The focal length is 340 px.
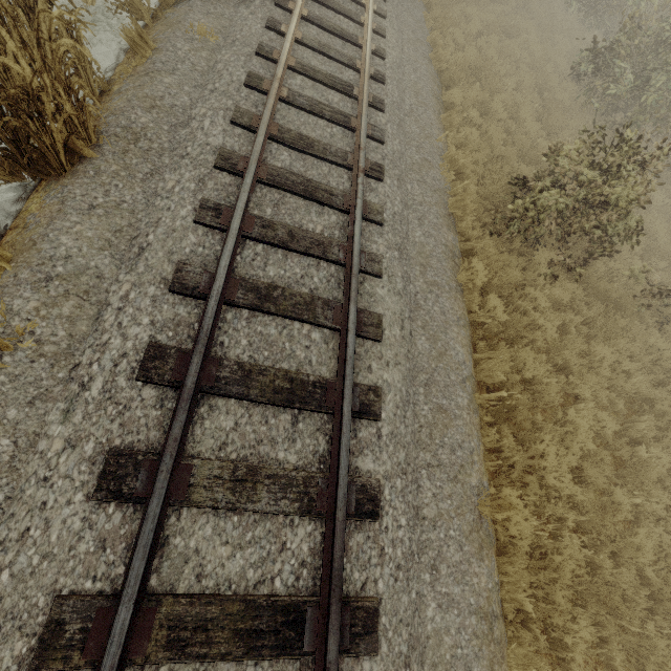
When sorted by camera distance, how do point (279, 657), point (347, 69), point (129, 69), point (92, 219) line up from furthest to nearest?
1. point (347, 69)
2. point (129, 69)
3. point (92, 219)
4. point (279, 657)

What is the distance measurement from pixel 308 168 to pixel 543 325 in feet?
17.2

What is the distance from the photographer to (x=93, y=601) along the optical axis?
238cm

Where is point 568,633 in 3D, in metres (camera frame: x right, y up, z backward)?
(2.85, -3.64, -4.10)

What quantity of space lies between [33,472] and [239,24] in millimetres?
7682

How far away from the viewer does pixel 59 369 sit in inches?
120

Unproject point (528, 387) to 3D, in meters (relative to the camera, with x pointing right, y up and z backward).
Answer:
(3.01, -0.81, -5.22)

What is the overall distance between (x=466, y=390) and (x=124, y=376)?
410 centimetres

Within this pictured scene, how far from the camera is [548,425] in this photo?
521 cm

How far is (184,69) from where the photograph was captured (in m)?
5.26

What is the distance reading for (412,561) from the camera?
3.38m

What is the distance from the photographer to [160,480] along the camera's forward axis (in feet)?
8.73

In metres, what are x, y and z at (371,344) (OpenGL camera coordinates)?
(0.45, -0.11, -4.19)

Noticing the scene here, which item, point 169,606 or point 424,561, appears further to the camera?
point 424,561

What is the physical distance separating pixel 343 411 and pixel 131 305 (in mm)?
2392

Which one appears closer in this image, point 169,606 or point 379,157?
point 169,606

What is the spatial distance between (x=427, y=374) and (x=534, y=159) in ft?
27.4

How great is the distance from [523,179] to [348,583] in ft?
24.2

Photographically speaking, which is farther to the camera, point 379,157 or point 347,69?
point 347,69

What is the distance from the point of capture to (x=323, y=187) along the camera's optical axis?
4.97 m

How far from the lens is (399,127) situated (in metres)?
6.64

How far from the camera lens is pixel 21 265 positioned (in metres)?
3.34

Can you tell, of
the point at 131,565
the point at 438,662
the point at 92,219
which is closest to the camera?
the point at 131,565
